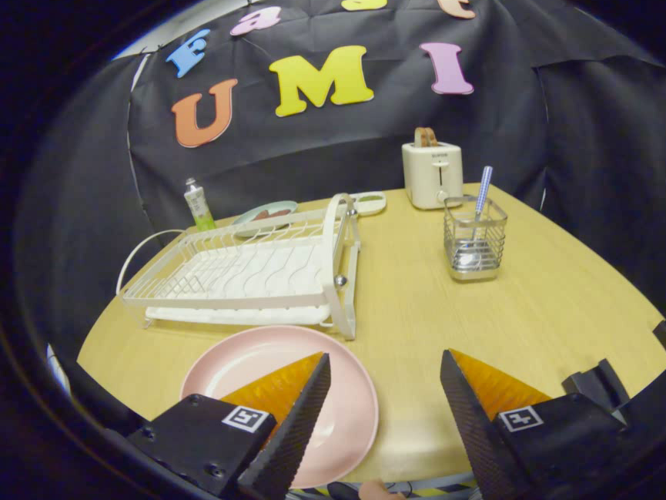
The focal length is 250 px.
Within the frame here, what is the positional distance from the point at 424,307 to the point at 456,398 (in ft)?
0.67

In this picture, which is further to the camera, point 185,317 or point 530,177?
point 530,177

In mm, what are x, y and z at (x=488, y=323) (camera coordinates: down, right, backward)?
(95, 170, -226)

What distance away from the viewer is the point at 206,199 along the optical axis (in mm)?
897

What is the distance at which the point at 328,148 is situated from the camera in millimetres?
782

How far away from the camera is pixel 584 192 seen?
476 mm

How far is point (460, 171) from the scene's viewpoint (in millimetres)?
464

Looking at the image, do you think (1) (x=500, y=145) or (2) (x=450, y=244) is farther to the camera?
(1) (x=500, y=145)

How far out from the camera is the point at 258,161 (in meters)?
0.82

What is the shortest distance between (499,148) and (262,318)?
95.1 centimetres

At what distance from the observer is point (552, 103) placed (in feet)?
1.56

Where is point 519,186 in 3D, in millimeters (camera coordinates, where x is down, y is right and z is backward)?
(-304, 709, -743)

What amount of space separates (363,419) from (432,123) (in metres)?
0.90

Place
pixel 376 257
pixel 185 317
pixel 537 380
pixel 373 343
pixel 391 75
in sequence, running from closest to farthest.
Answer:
1. pixel 537 380
2. pixel 373 343
3. pixel 185 317
4. pixel 376 257
5. pixel 391 75

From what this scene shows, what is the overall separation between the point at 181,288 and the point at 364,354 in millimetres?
376

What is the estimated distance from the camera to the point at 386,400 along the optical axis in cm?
17.9

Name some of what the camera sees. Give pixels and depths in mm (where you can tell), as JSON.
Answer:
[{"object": "green tube", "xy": [199, 205], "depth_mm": 620}, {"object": "white dish rack", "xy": [251, 273], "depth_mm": 405}, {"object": "wire basket", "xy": [476, 246]}, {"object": "greenish plate", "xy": [279, 206], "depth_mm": 782}, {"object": "small white dish", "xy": [368, 203], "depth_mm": 646}, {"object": "wooden table", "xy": [544, 323], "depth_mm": 192}]

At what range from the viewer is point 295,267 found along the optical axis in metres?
0.40
